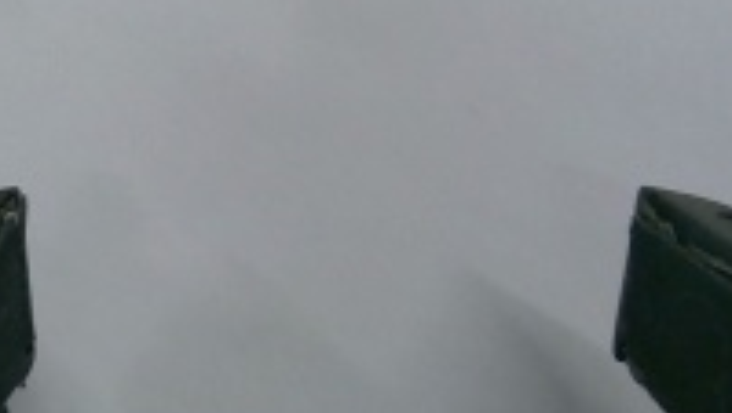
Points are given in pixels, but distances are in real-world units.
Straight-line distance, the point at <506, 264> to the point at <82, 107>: 8.0 cm.
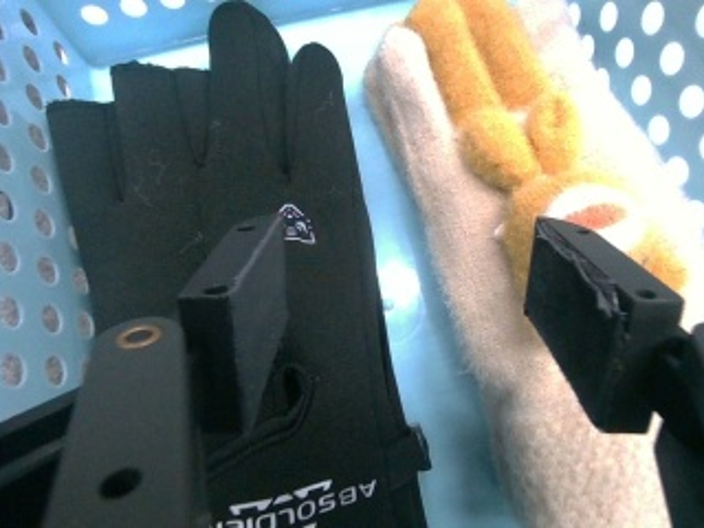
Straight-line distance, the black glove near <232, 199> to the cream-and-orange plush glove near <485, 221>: 7.6 cm.
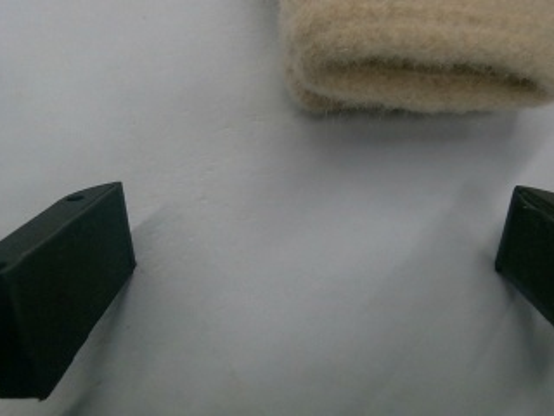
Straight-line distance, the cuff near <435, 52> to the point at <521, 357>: 7.5 cm.
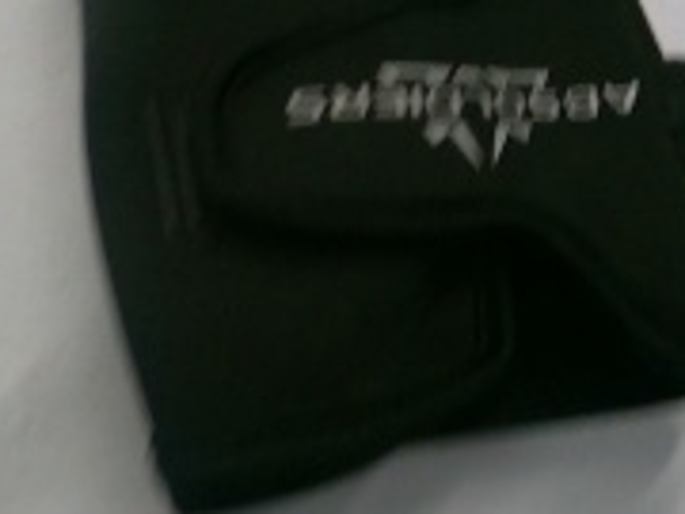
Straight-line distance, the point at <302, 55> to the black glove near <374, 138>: 1.5 cm.
